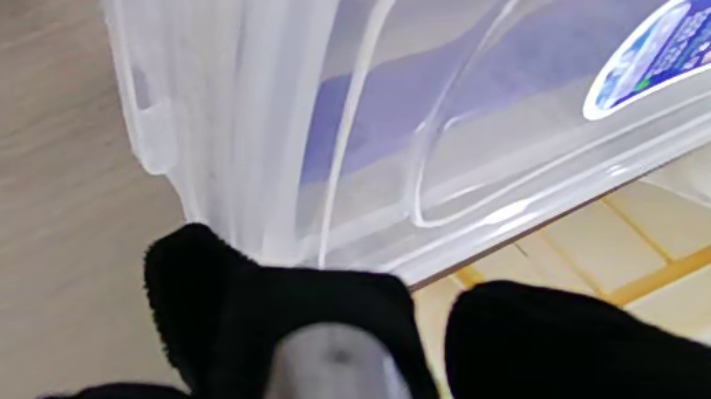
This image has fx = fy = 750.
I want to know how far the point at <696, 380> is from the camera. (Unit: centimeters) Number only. 7.6
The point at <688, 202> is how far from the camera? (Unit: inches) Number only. 20.5
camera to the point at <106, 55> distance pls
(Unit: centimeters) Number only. 18.9
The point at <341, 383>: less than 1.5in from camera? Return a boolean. false
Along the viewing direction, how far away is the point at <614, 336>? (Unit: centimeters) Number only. 8.2
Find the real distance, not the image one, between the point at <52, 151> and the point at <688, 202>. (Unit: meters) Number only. 0.431
